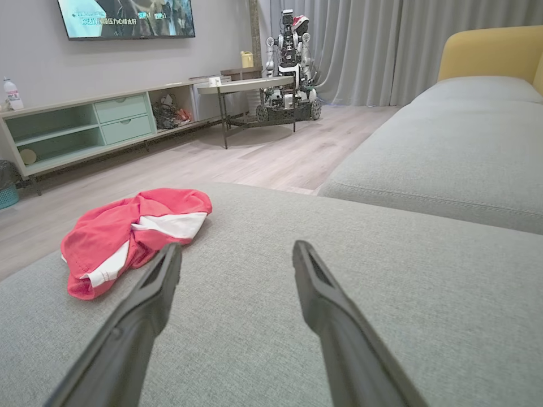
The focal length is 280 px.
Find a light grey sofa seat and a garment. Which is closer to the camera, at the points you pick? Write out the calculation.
Light grey sofa seat: pixel (472, 291), depth ≈ 23.6 cm
Garment: pixel (120, 233), depth ≈ 34.7 cm
Compare the depths: 23.6 < 34.7
Closer: light grey sofa seat
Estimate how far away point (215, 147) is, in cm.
232.2
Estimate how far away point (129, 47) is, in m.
2.343
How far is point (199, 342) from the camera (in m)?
0.235
